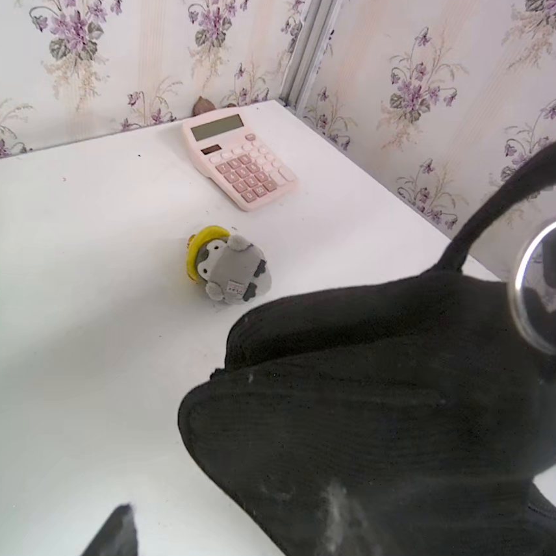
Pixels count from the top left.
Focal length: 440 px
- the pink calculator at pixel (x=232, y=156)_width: 15.1 cm
